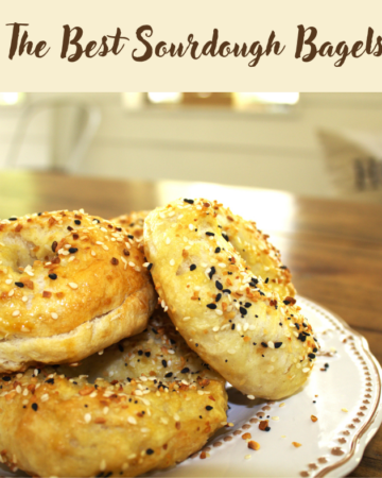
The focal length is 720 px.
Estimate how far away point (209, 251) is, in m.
0.32
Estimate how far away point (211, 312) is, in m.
0.31
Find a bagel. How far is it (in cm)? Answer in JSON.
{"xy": [225, 302], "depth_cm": 31.0}
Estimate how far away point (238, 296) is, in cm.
31.5
